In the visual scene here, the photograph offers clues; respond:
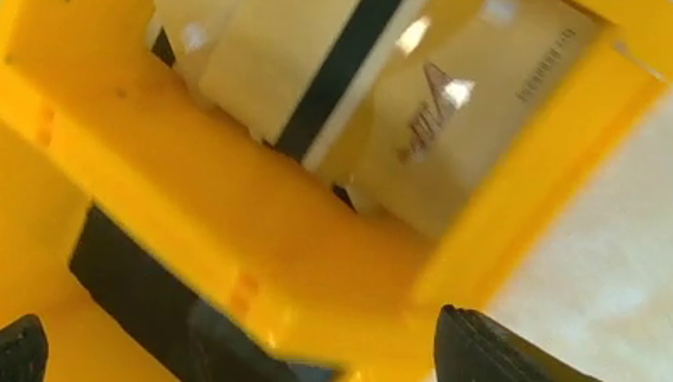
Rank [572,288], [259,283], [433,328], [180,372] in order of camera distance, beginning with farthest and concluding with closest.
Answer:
[180,372] > [572,288] > [433,328] > [259,283]

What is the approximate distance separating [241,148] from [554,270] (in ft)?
0.379

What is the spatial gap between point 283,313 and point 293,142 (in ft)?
0.259

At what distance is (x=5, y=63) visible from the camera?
231 mm

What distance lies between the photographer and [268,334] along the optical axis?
209mm

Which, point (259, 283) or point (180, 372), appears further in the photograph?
point (180, 372)

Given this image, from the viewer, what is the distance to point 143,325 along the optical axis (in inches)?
12.78

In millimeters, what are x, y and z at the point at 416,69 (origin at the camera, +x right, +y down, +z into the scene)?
(25, -39, 244)

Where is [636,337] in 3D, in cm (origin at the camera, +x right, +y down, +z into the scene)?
(9.7, 4.8, 24.6)

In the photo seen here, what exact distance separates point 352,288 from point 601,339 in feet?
0.295

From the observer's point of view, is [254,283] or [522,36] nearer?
[254,283]

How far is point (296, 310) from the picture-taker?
0.667 ft

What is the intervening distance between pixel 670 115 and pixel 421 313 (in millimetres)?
94

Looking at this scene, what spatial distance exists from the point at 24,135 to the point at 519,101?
161 millimetres

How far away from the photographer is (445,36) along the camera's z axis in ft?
0.783

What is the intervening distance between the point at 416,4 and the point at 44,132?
12.7 centimetres

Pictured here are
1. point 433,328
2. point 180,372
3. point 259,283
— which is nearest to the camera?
point 259,283

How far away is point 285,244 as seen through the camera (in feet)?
0.734

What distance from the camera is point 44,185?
290 millimetres

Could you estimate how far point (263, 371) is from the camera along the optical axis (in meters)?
0.303

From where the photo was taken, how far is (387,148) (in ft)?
0.834

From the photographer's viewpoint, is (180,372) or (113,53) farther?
(180,372)

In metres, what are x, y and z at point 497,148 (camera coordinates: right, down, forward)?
(0.050, -0.013, 0.242)
